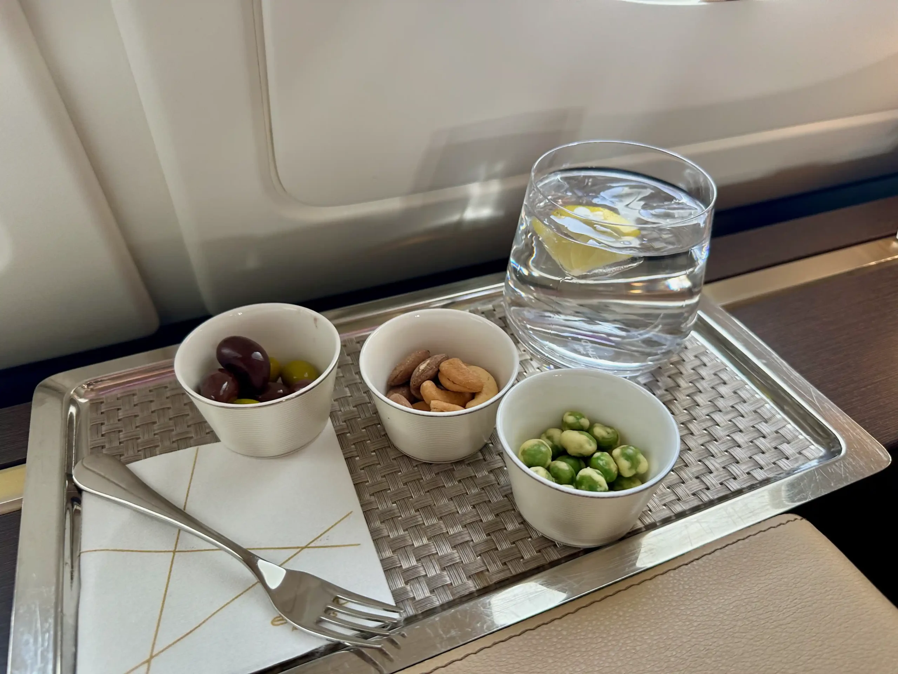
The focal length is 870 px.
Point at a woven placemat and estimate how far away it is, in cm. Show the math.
Position in the image: (472, 491)
Endpoints: (90, 448), (823, 453)
Apparent span = √((823 - 90)² + (453 - 448)²) = 733 px
True span ≈ 31.3 cm
Depth = focal length × true span / apparent span = 870 × 31.3 / 733 = 37.2 cm
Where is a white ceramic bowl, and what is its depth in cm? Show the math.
Position in the image: (598, 407)
Endpoints: (582, 369), (585, 546)
Apparent span = √((585 - 582)² + (546 - 369)²) = 177 px
True span ≈ 7.0 cm
Depth = focal length × true span / apparent span = 870 × 7.0 / 177 = 34.4 cm
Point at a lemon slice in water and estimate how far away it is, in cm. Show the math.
Position in the image: (582, 237)
Endpoints: (542, 240), (638, 233)
Apparent span = √((638 - 542)² + (240 - 233)²) = 96 px
True span ≈ 4.2 cm
Depth = focal length × true span / apparent span = 870 × 4.2 / 96 = 38.1 cm
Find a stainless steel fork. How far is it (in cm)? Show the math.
Position in the image: (276, 581)
Endpoints: (77, 464), (382, 640)
Apparent span = √((382 - 77)² + (640 - 464)²) = 352 px
True span ≈ 13.0 cm
Depth = focal length × true span / apparent span = 870 × 13.0 / 352 = 32.1 cm
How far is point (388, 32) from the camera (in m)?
0.371
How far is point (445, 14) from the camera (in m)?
0.373
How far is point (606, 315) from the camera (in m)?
0.400
